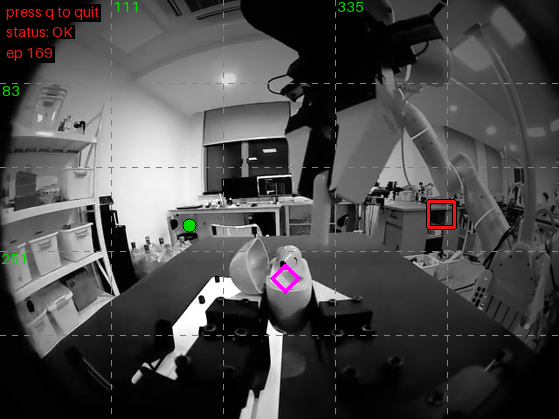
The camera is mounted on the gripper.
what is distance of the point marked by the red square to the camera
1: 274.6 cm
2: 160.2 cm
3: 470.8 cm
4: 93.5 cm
2: 160.2 cm
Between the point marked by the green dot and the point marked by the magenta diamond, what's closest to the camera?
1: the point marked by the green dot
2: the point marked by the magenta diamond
2: the point marked by the magenta diamond
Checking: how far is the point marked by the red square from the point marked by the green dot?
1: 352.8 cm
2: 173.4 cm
1: 352.8 cm
